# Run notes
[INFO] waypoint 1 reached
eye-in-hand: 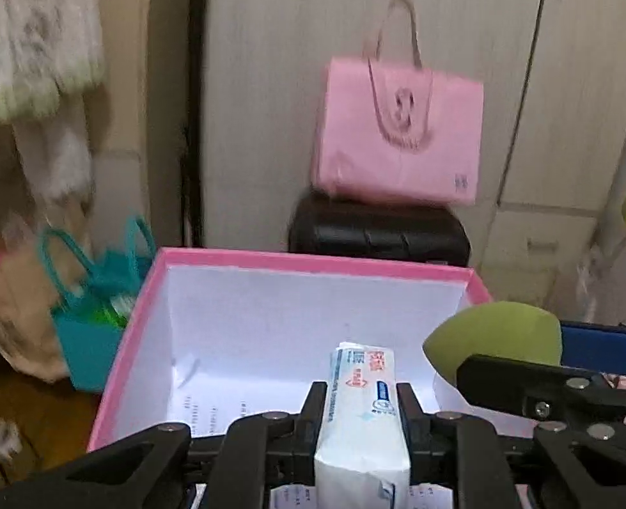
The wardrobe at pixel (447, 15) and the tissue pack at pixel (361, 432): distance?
98.2 centimetres.
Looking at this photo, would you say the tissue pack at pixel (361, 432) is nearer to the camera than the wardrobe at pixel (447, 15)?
Yes.
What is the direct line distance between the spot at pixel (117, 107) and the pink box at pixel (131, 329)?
97.3 centimetres.
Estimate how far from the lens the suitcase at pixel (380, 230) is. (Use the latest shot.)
89.5 centimetres.
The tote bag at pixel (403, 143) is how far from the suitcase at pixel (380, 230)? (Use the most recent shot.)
17.2 centimetres.
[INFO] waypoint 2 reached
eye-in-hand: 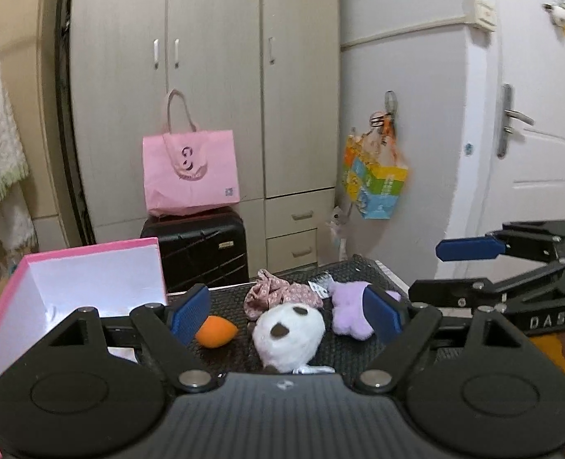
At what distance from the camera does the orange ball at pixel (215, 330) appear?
33.9 centimetres.
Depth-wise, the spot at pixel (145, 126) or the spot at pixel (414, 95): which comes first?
The spot at pixel (414, 95).
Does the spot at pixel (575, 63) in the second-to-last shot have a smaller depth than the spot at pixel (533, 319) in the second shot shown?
No.
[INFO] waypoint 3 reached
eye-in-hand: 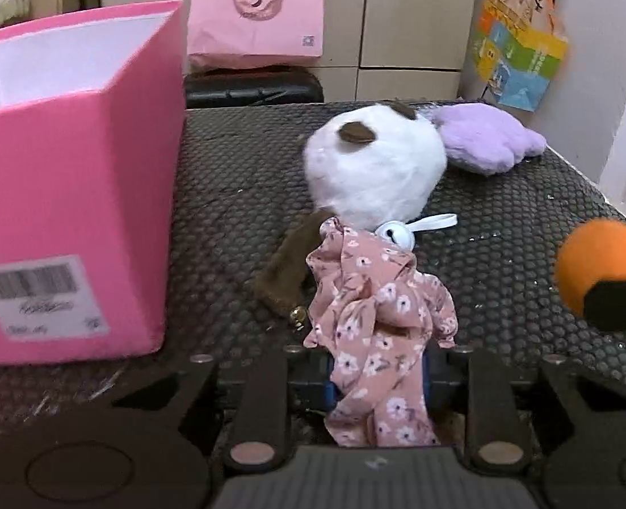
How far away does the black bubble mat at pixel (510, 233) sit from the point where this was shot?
24.2 centimetres.
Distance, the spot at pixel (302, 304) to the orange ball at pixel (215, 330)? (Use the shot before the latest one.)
10.5 centimetres.
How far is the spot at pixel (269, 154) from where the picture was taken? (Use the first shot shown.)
101.2 centimetres.
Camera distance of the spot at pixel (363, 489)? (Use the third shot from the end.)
9.1 centimetres.
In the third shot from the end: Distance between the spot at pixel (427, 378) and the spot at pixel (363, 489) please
26.9 centimetres.
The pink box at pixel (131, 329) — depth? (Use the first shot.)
22.5 centimetres.
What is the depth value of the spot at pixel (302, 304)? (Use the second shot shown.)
34.3 centimetres.
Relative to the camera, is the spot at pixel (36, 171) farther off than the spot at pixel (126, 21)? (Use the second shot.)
Yes.
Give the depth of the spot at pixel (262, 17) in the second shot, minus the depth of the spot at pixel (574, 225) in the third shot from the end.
-22.4 centimetres.
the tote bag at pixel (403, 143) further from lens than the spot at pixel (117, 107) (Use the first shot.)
No.
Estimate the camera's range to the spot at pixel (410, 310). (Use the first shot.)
31.8 centimetres.
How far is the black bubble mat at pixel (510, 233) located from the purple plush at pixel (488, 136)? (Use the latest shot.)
8.2 centimetres.
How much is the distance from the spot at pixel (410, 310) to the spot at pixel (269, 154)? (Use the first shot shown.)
75.5 centimetres.
